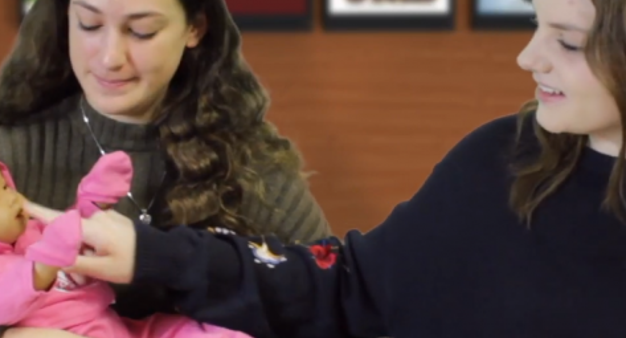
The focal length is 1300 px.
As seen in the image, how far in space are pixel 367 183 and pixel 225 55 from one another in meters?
3.57

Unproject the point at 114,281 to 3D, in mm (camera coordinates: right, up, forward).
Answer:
(-239, -135, 1592)

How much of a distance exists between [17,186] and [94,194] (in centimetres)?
24

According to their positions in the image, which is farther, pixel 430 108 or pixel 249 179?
pixel 430 108

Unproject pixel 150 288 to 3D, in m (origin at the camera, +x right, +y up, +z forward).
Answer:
(-0.21, -0.15, 1.72)

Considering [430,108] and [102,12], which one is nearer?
[102,12]

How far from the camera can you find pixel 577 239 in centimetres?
154

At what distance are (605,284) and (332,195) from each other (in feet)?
12.6

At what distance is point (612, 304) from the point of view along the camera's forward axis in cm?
150

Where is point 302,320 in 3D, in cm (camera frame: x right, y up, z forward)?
(-1, -19, 165)

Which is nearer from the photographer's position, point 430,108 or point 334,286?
point 334,286

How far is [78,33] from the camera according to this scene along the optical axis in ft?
5.53

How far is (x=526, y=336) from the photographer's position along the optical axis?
60.8 inches

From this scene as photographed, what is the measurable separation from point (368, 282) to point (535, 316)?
9.1 inches

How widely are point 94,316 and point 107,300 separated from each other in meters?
0.03

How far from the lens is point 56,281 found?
1629 millimetres

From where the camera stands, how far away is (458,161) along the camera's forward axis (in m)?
1.67

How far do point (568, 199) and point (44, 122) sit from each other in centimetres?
72

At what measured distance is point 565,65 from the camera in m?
1.46

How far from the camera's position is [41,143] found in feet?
5.82

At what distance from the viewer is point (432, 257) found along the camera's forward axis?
163 centimetres
